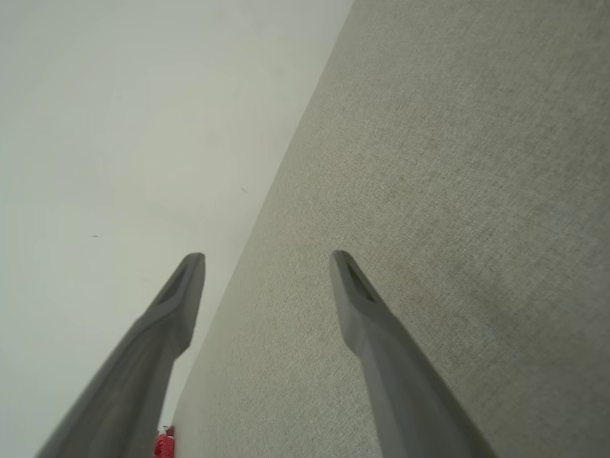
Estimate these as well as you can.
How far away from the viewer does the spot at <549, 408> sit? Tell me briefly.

Looks like 4.1 in.

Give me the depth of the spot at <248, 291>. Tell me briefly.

Roughly 14.6 in from the viewpoint.

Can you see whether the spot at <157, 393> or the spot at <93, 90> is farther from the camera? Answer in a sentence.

The spot at <93, 90> is further away.

